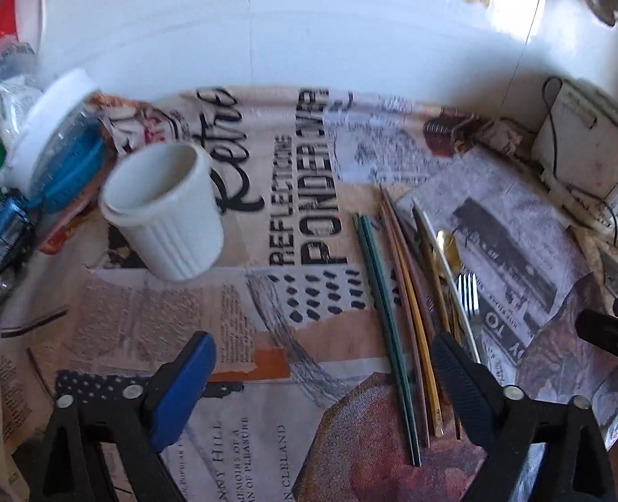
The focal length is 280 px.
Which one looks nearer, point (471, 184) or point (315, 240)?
point (315, 240)

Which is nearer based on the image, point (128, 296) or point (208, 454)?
point (208, 454)

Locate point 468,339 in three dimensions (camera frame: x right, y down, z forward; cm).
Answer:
(13.4, 7.4, 19.6)

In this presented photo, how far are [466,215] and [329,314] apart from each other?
205 millimetres

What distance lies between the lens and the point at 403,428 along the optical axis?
0.535 ft

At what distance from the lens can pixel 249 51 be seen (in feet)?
0.996

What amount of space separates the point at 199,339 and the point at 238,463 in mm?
123

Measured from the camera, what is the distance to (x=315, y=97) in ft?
1.111

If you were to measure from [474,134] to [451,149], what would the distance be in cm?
8.5

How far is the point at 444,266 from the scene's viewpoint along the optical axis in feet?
0.759

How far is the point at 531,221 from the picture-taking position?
0.964ft

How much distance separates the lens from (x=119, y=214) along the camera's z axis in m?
0.152

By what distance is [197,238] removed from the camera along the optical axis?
20.3 centimetres

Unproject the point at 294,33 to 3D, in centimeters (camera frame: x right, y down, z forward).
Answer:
(-2.4, -29.5, 28.9)

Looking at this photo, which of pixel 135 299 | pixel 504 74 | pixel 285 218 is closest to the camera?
pixel 135 299

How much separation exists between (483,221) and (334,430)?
0.278 meters

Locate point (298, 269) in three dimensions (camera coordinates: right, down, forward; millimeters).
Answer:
(-9, 16, 240)

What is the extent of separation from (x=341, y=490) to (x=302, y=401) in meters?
0.075

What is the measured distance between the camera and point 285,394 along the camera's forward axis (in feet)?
0.587

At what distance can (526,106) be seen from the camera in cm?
35.2

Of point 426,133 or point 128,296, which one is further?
point 426,133

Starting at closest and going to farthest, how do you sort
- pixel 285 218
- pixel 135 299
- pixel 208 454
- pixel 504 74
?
pixel 208 454 → pixel 135 299 → pixel 285 218 → pixel 504 74

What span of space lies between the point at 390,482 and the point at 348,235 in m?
0.220
